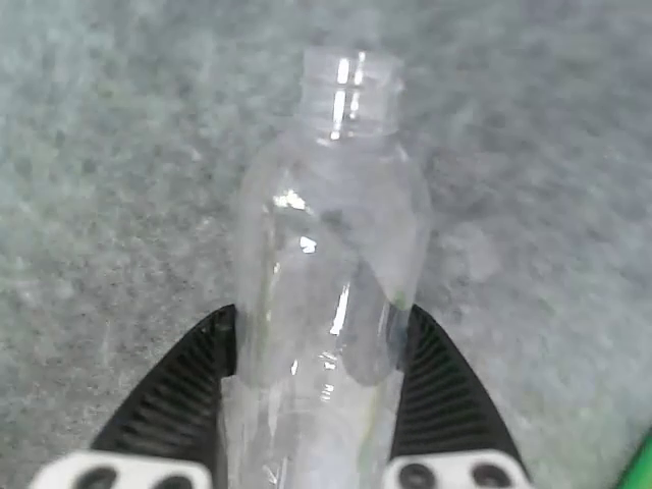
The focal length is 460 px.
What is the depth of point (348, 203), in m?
0.138
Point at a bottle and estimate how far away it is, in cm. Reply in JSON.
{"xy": [333, 226], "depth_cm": 13.9}
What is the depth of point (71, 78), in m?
0.137
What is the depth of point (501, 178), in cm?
15.6
